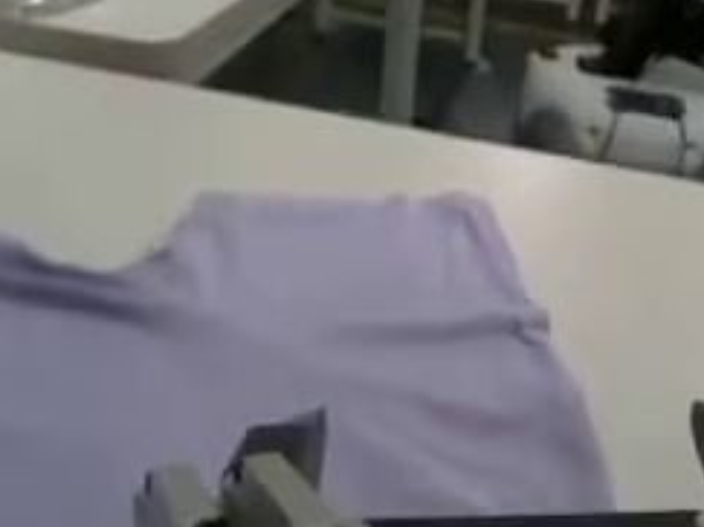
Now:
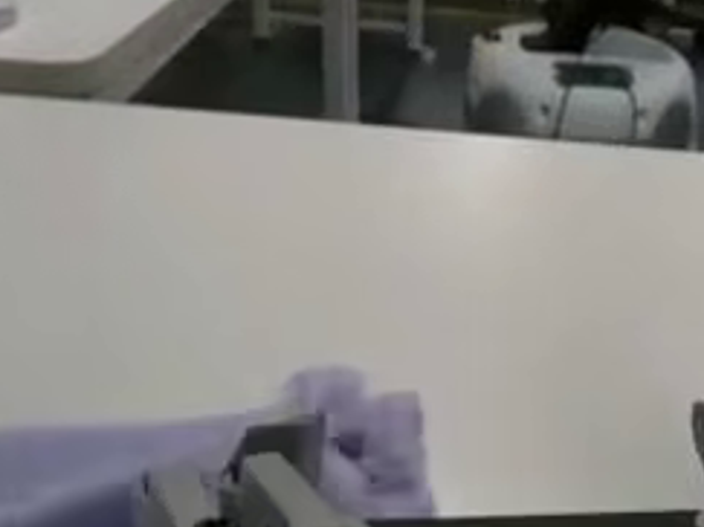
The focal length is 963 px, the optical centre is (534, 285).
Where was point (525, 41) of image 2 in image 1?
[581, 63]
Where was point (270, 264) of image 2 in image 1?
[333, 259]
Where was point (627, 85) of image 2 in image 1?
[677, 116]
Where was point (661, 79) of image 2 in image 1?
out of view
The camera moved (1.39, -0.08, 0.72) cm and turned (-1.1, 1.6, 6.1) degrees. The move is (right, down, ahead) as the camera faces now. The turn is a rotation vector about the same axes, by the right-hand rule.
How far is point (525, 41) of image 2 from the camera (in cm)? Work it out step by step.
Same point in image 1: (581, 63)
Lens distortion: small
Without the rotation = (581, 63) rotated by (1.1, -1.6, -6.1) degrees = (529, 41)
Disparity in x = 529 - 525 = 4 px, too small to triangulate
Depth by eye ~ 245.6 cm
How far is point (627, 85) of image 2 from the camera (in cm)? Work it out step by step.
Same point in image 1: (677, 116)
Lens distortion: small
Without the rotation = (677, 116) rotated by (1.1, -1.6, -6.1) degrees = (630, 85)
Disparity in x = 630 - 627 = 3 px, too small to triangulate
Depth by eye ~ 227.6 cm
